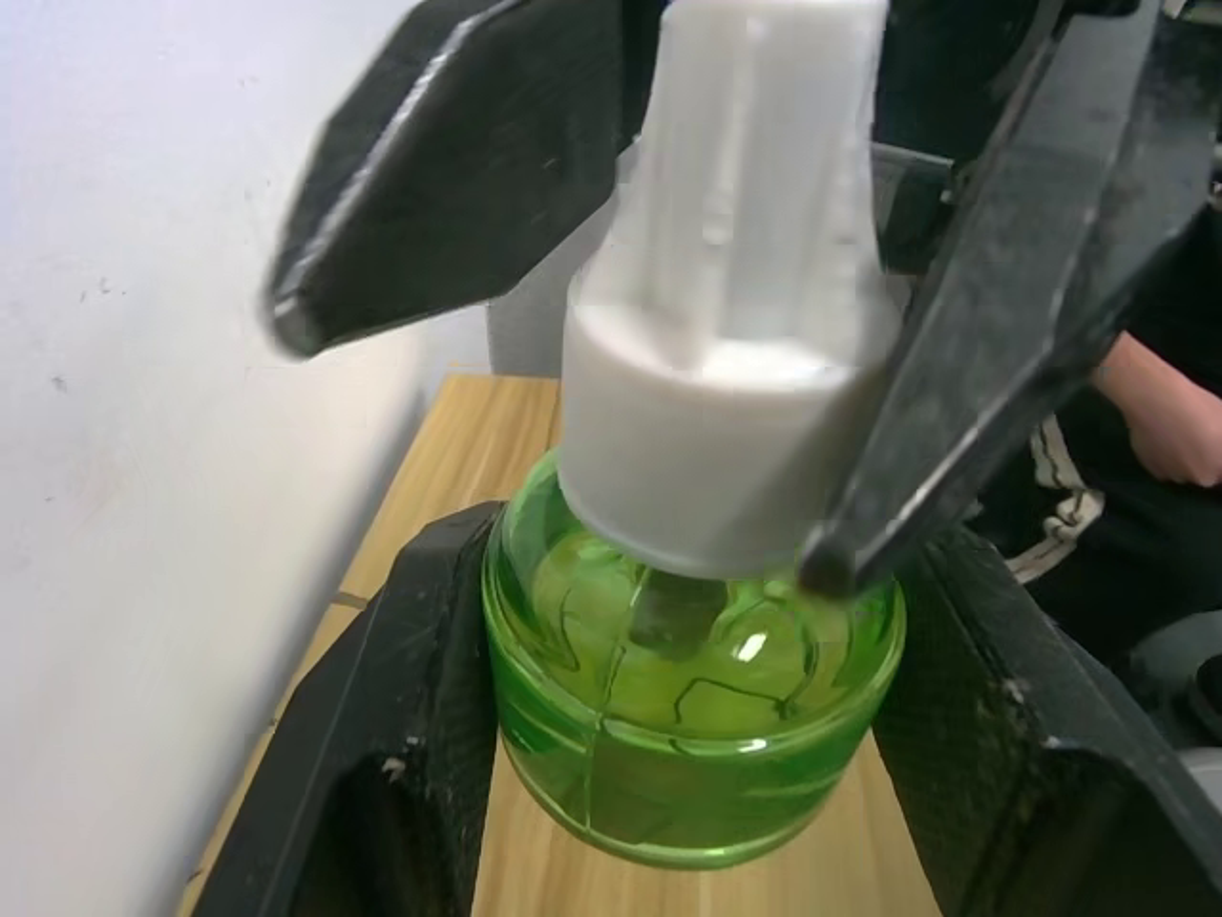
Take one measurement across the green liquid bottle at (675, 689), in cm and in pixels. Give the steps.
Physical span ~ 3.6 cm
Edges: (486, 617), (850, 756)
Span in pixels = sqrt((850 - 486)**2 + (756 - 617)**2) = 390 px
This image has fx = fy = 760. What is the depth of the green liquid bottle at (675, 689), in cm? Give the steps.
Depth = focal length * physical span / span in pixels = 760 * 3.6 / 390 = 7.0 cm
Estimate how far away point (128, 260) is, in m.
0.300
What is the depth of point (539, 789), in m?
0.076
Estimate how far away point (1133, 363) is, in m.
0.704
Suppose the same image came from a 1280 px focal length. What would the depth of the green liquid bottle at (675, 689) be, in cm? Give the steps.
Depth = focal length * physical span / span in pixels = 1280 * 3.6 / 390 = 11.8 cm
